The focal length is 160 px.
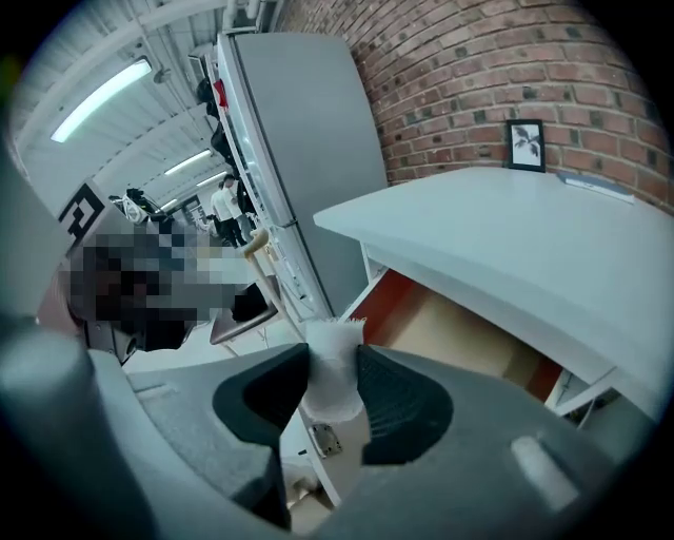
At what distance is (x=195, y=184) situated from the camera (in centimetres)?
413.7

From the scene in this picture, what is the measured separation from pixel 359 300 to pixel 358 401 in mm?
190

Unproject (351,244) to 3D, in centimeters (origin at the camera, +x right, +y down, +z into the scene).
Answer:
(8.1, -11.4, 71.9)

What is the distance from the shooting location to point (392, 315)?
32.1 centimetres

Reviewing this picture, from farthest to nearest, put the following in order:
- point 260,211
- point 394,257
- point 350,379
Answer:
point 260,211
point 394,257
point 350,379

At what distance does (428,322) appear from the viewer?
0.882 feet

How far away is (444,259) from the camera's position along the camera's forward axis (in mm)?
65

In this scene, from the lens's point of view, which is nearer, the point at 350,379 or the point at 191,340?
the point at 350,379

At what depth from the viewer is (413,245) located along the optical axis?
0.081 meters

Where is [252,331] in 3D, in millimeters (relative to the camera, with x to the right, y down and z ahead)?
(-331, 254, 587)

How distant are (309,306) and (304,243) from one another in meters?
0.712

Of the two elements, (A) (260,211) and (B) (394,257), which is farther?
(A) (260,211)

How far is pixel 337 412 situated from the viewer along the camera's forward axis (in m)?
0.095

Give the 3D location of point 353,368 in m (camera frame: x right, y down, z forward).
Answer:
(0.013, 0.066, 0.096)

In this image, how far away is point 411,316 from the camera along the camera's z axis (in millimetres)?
296

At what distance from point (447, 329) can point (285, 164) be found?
2.098 feet

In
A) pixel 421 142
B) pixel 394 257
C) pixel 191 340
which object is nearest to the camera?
pixel 394 257

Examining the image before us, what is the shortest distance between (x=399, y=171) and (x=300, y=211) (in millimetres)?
520

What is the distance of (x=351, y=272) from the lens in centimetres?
77.7

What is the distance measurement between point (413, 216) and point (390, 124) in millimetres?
781

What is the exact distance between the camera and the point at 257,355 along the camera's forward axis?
0.238ft

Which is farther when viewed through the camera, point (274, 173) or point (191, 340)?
point (191, 340)

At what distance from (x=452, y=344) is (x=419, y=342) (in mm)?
58
